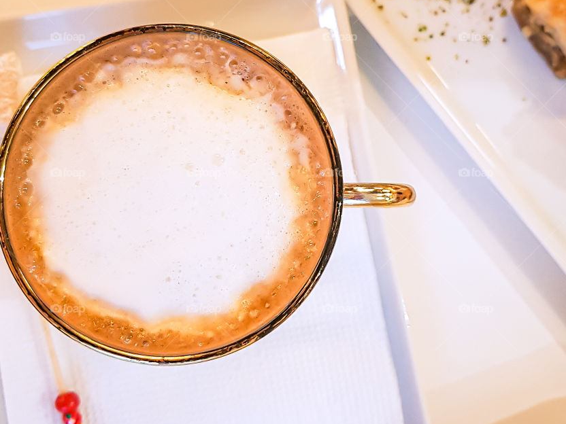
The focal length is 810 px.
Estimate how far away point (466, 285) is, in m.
0.281
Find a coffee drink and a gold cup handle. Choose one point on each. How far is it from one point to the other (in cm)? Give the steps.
Coffee drink: pixel (169, 194), depth ≈ 21.5 cm
Gold cup handle: pixel (377, 194), depth ≈ 22.0 cm
Difference in the image plane ≈ 5.5 cm
Depth difference = 22.0 - 21.5 = 0.5 cm
Distance = sqrt(difference in the image plane^2 + depth difference^2) = sqrt(5.5^2 + 0.5^2) = 5.5 cm
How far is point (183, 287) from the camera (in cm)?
21.7
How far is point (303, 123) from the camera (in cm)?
22.2
